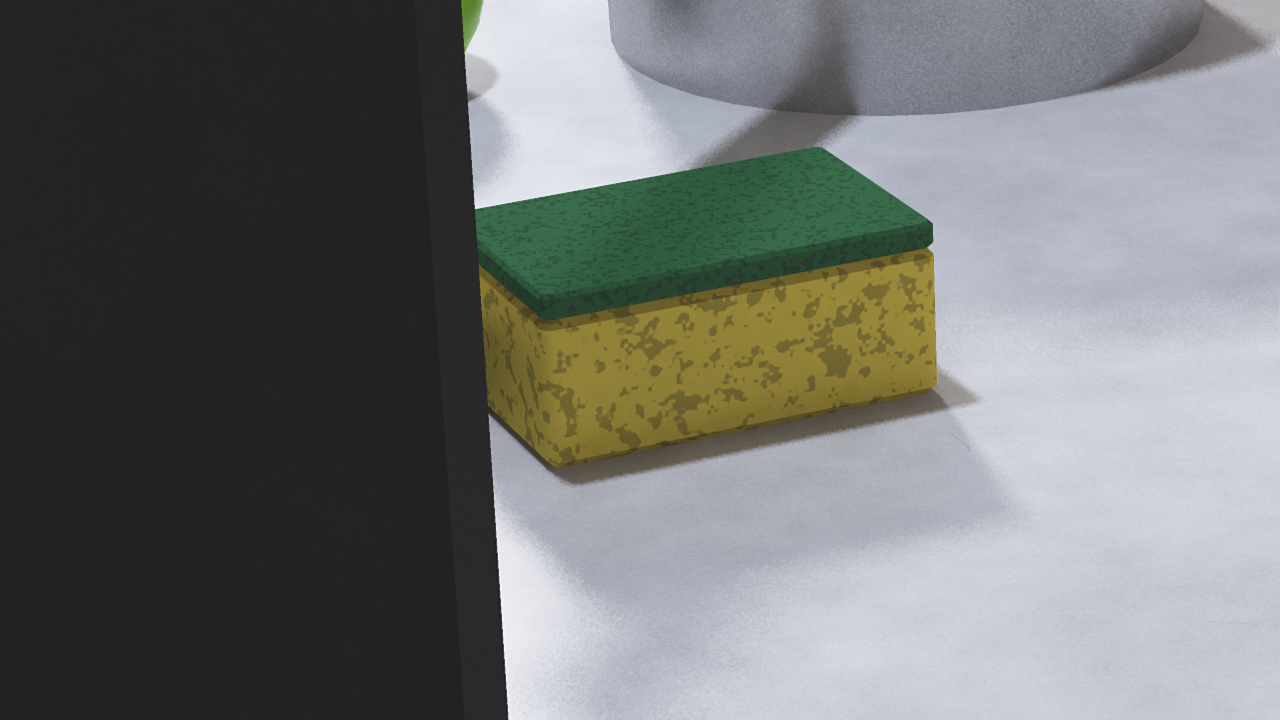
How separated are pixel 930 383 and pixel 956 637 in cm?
12.6

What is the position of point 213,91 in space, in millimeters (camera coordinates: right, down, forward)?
(-54, -34, 575)

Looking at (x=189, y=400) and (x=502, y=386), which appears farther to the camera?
(x=502, y=386)

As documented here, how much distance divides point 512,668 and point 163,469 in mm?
282

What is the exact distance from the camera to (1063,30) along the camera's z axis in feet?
3.89

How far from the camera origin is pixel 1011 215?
110.9 centimetres

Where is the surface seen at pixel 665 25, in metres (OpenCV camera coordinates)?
(0.007, -0.090, 1.210)

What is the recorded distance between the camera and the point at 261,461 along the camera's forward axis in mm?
592

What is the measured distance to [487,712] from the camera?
22.98 inches

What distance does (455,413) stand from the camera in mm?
567

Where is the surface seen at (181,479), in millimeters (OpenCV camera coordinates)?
(-61, 16, 605)

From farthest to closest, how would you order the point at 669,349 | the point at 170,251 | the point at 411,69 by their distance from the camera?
1. the point at 669,349
2. the point at 170,251
3. the point at 411,69

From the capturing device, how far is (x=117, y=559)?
0.62 m

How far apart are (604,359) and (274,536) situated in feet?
1.23

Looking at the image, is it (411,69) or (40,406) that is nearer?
(411,69)

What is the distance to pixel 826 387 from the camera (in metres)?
0.99

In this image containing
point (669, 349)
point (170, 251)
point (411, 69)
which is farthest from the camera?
point (669, 349)

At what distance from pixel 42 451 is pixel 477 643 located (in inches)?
3.14

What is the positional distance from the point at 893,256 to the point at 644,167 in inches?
6.99

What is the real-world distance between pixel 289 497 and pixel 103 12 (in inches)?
2.66

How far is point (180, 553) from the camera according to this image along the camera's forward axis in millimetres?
610

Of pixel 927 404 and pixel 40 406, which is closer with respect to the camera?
pixel 40 406

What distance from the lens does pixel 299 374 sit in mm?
581
